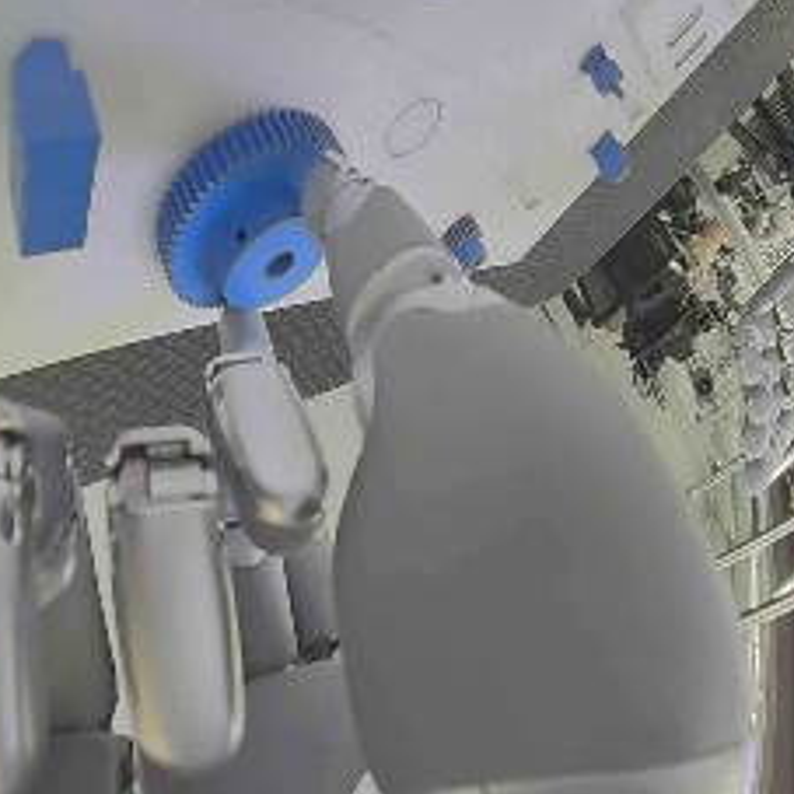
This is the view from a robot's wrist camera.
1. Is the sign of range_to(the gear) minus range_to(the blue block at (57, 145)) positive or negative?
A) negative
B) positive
B) positive
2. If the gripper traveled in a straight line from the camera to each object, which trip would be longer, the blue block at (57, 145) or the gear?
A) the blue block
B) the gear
B) the gear
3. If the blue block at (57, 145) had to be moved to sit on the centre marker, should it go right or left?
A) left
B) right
B) right
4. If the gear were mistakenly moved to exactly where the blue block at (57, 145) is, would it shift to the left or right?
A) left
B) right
A) left
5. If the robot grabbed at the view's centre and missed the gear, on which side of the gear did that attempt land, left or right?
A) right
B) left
A) right
